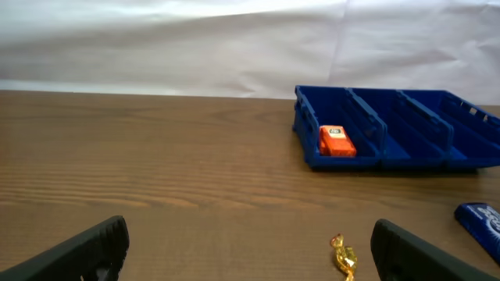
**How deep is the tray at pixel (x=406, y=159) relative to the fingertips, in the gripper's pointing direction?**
roughly 26.3 cm

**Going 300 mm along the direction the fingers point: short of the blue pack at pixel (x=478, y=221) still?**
no

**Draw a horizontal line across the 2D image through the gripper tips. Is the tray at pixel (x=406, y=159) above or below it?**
above

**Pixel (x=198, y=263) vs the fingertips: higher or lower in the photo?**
lower

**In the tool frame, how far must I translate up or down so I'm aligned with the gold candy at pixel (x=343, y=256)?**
down: 14.5 cm

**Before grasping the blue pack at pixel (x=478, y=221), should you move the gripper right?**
yes

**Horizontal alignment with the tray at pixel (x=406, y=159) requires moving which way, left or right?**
right

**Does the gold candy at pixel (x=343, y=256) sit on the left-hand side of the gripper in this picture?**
no

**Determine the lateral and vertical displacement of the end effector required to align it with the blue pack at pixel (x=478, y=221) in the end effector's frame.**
right: 25.9 cm, down: 13.7 cm

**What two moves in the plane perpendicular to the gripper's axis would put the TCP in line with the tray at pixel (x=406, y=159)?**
right: 22.2 cm, down: 11.6 cm

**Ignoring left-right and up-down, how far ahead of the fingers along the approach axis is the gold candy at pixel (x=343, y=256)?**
roughly 11.2 cm

